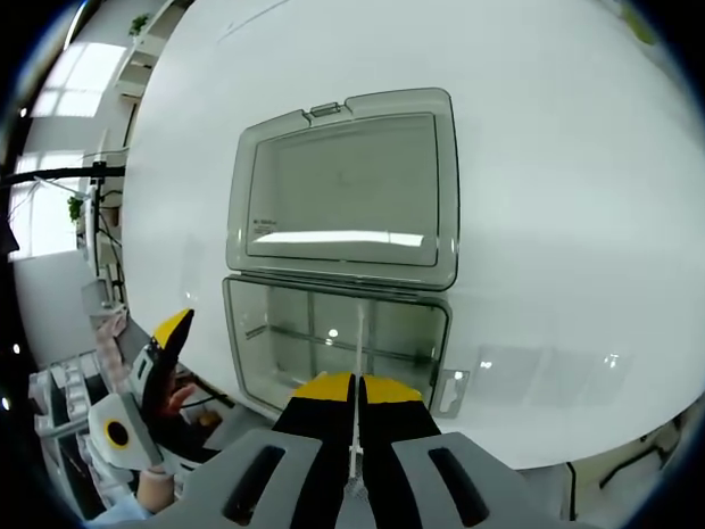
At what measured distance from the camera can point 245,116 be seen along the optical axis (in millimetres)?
203

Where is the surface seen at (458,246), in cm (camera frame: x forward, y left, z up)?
(14.2, -6.7, 1.2)

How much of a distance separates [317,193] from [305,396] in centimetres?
11.8

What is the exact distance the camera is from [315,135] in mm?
146

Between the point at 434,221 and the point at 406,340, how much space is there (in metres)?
0.088

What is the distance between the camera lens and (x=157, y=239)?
1.020ft

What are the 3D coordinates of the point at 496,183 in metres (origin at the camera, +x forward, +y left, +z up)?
(0.129, -0.092, 0.052)

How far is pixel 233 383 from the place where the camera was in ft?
0.864

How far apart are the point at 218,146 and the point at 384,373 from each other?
0.289 m

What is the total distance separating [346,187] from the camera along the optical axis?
142 mm

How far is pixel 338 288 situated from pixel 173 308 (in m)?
0.341

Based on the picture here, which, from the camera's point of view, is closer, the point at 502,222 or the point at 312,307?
the point at 502,222

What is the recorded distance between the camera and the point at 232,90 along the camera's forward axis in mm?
209

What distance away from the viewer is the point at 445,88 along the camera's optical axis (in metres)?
0.130

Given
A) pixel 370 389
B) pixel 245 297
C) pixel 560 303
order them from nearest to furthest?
pixel 370 389 → pixel 560 303 → pixel 245 297

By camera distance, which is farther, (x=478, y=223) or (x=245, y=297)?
(x=245, y=297)

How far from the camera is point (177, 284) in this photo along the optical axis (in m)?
0.289

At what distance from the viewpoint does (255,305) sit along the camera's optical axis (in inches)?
7.81

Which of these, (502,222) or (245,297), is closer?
(502,222)

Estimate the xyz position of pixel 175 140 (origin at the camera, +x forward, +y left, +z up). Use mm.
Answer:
(268, 283, 198)

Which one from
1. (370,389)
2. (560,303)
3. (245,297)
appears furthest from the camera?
(245,297)

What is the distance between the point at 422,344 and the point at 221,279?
21.5cm

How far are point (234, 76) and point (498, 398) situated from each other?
17.15 inches
